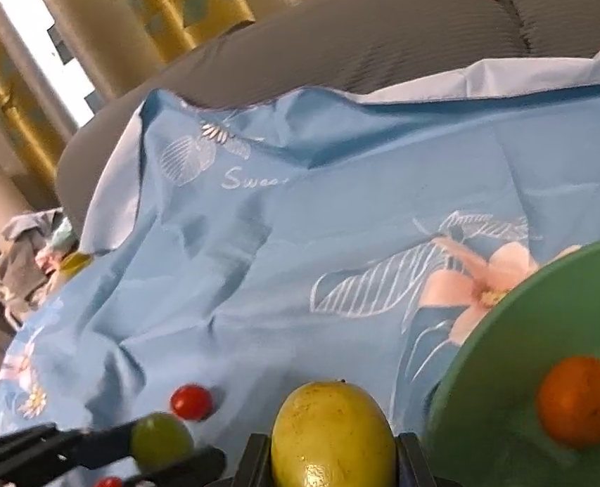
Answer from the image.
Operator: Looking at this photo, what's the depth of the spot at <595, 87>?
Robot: Close to 37.6 cm.
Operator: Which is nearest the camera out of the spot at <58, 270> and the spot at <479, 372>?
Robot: It's the spot at <479, 372>.
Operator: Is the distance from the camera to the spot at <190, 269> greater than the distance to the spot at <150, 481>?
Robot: Yes.
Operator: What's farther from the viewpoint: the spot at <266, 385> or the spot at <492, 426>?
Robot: Probably the spot at <266, 385>.
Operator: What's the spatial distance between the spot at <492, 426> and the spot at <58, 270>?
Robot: Straight line: 78.6 cm.
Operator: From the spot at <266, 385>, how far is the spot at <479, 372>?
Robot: Approximately 16.8 cm.
